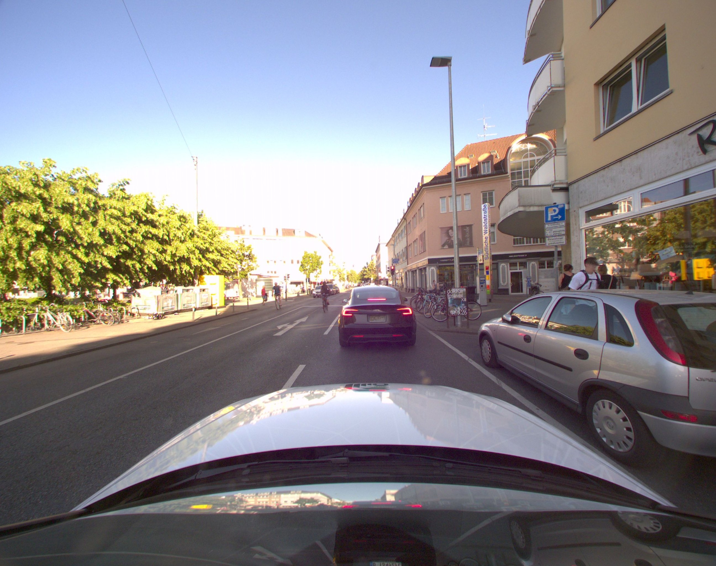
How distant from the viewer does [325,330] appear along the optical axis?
28.7 ft

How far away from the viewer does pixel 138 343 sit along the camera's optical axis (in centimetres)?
845

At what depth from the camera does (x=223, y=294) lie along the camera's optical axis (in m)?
20.3

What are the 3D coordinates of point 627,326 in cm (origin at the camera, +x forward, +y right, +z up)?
(227, 224, -38)

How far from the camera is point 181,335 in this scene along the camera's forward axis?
9367 mm

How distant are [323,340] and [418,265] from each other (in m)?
25.8

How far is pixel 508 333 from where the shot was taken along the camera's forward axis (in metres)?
4.00

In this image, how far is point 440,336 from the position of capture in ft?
24.2

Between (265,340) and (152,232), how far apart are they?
11.9m

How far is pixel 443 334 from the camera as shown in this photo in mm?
7560

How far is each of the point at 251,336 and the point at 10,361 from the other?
5.26 meters

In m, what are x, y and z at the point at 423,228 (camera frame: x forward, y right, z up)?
(29.09, 6.58, 5.70)

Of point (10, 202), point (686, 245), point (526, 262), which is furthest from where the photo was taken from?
point (526, 262)

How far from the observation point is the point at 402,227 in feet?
145

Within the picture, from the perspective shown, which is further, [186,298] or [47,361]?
[186,298]

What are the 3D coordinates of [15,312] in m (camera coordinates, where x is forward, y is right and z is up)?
(9.70, -12.59, -1.13)

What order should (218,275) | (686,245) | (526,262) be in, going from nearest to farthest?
(686,245)
(218,275)
(526,262)

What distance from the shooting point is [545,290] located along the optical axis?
3.50 meters

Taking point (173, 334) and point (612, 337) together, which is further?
point (173, 334)

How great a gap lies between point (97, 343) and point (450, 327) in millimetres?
10886

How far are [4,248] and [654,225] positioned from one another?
24.1 metres

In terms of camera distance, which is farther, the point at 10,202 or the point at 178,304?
the point at 178,304

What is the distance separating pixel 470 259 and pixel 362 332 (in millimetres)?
22802
